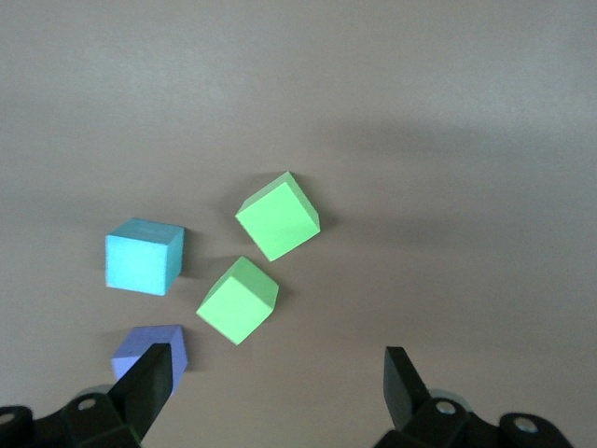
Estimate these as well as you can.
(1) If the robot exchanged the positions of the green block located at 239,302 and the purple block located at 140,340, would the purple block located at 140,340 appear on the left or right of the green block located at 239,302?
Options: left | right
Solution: right
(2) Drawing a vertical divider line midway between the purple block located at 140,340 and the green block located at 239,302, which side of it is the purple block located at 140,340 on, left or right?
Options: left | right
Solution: left
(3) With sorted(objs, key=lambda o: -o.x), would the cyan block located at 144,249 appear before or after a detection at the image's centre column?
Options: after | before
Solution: after
